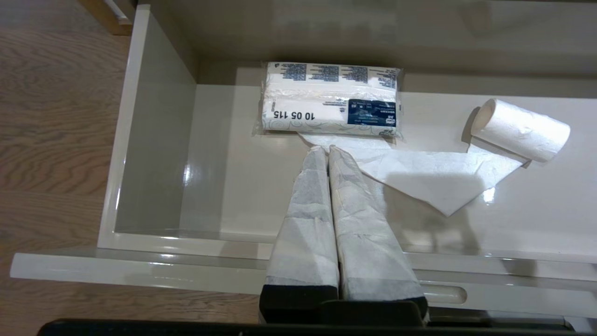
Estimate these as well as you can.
pixel (305,74) distance to camera (inches) = 17
est. distance pixel (288,103) to pixel (488,164) (inches) = 12
camera range to pixel (127,304) (inches) = 31
pixel (521,133)/pixel (550,308) farther from lens = pixel (521,133)
distance between pixel (521,133) and pixel (550,308) (inches) = 11
pixel (342,87) z-depth (inches) = 17
depth at pixel (488,164) (inches) = 17
